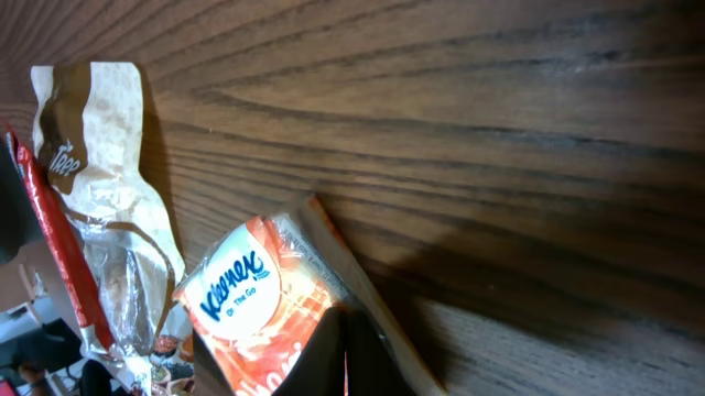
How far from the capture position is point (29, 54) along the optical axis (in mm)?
231

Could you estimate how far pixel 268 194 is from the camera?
12.5 cm

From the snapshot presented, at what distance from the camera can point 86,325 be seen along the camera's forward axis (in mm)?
211

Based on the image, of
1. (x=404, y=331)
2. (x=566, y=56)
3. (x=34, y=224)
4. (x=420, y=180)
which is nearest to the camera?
(x=566, y=56)

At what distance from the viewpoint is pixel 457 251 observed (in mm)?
86

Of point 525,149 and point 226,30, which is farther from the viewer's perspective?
point 226,30

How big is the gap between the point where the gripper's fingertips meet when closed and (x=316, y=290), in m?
0.01

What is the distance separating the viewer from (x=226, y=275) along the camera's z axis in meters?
0.11

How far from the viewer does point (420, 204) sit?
0.288 feet

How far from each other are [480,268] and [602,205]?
0.03m

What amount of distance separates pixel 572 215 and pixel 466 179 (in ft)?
0.07

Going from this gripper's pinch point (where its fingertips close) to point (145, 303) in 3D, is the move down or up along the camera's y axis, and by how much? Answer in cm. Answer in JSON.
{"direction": "down", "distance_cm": 2.6}

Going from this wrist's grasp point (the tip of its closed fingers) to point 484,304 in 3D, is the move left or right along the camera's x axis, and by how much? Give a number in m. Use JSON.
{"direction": "right", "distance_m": 0.033}

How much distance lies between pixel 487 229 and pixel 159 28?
13.2 centimetres

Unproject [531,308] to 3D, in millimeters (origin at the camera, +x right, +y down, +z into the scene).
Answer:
(41, 25, 80)

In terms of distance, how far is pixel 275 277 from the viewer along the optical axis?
0.340ft

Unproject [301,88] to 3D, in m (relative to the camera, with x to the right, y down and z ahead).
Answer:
(-0.013, -0.030, 0.098)

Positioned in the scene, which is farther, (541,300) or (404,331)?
(404,331)

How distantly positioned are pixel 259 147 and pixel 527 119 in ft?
0.27

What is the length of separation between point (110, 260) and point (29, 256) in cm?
67.8

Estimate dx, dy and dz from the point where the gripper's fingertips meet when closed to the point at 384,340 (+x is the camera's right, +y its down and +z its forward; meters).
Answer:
(0.010, 0.006, 0.007)

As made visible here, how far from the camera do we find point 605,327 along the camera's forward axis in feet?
0.23

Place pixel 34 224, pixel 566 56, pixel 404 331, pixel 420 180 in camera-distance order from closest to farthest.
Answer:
pixel 566 56 < pixel 420 180 < pixel 404 331 < pixel 34 224

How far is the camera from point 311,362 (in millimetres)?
64

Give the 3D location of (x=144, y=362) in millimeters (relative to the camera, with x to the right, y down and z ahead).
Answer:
(-120, 98, 207)

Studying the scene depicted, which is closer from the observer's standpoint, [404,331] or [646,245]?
[646,245]

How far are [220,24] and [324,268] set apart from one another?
8.0 cm
